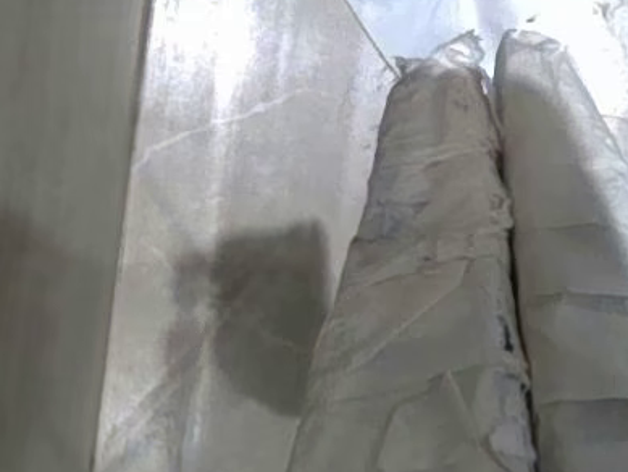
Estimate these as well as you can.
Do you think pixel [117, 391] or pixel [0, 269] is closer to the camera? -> pixel [0, 269]
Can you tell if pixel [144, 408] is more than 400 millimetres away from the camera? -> yes
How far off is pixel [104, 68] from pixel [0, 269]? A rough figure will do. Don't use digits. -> one hundred forty-seven millimetres
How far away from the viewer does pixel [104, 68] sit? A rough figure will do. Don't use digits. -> five hundred sixty millimetres
